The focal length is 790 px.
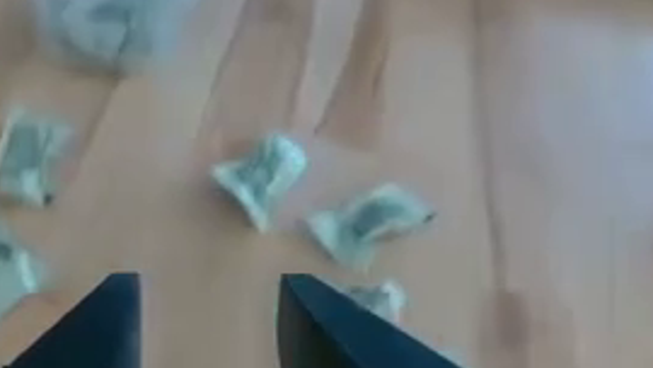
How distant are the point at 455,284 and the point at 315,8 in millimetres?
204

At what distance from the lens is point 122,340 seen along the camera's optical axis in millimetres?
80

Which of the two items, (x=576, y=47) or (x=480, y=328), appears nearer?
(x=480, y=328)

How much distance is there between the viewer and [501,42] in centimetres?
51.1

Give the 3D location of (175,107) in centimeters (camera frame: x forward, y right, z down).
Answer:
(37.6, -7.4, -3.7)

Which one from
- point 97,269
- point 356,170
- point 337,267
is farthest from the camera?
point 356,170

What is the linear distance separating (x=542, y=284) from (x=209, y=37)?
0.21 meters

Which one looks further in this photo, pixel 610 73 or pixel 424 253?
pixel 610 73

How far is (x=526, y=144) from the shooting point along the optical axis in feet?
1.45

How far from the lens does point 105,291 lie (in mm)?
94

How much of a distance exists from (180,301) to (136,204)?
0.05 meters

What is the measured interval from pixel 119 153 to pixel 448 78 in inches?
8.03

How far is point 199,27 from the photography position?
1.407 feet

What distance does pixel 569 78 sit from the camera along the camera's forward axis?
1.647 feet

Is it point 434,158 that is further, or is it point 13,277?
point 434,158

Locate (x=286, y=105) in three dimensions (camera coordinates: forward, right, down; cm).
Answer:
(40.2, -2.2, -4.0)

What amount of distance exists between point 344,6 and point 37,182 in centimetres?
24.9

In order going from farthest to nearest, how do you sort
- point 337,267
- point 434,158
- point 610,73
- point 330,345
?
point 610,73
point 434,158
point 337,267
point 330,345

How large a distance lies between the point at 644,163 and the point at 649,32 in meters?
0.15

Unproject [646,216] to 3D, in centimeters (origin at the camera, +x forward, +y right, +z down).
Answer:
(42.6, 15.1, 1.6)

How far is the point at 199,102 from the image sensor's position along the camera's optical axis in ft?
1.26

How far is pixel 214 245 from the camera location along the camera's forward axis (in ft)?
1.06

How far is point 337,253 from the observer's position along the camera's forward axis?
339 millimetres
